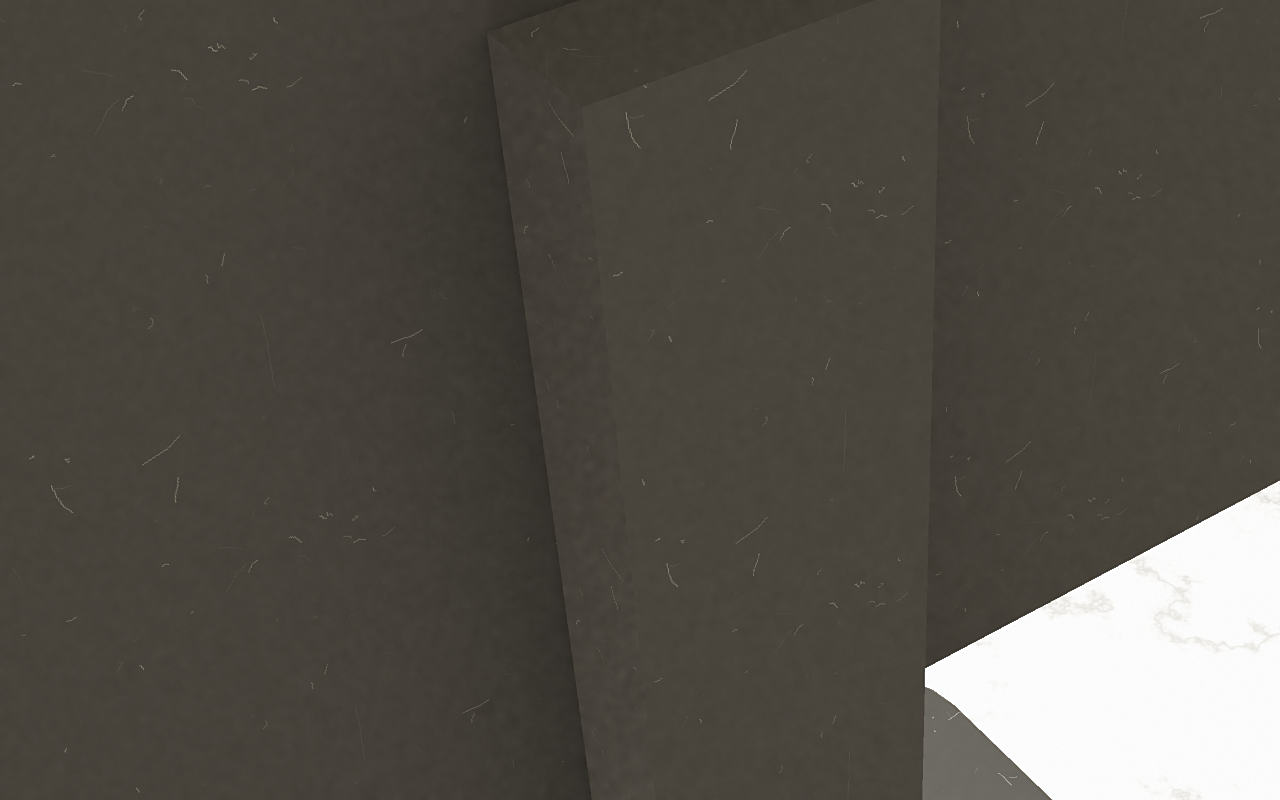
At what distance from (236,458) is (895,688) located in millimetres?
127

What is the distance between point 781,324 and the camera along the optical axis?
10.80 inches

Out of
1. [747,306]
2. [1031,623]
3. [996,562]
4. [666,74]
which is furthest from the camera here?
[1031,623]

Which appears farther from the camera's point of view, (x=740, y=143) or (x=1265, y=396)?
(x=1265, y=396)

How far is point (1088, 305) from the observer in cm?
35.4

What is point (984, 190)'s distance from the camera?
32.3cm

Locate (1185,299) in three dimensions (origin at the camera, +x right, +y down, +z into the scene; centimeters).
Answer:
(10.4, -1.9, 36.9)

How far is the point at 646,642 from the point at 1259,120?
0.503 feet

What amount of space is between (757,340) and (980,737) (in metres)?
0.261

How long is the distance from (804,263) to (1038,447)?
114 mm

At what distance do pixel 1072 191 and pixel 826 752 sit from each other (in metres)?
0.106

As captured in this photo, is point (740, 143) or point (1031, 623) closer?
point (740, 143)

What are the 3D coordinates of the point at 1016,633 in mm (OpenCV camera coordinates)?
(106, 66, 547)

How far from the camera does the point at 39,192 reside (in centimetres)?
23.3

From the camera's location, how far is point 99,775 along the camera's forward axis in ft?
0.937

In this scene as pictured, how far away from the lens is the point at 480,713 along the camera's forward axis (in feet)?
1.059

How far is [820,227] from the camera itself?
0.268m

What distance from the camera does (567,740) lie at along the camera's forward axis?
1.110ft

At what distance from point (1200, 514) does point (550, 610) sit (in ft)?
0.532

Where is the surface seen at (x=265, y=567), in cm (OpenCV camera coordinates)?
(-5.4, 2.4, 28.2)

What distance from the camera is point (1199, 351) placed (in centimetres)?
38.0

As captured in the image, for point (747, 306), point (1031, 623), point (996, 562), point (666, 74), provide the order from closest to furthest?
1. point (666, 74)
2. point (747, 306)
3. point (996, 562)
4. point (1031, 623)

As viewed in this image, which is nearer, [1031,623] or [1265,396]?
[1265,396]
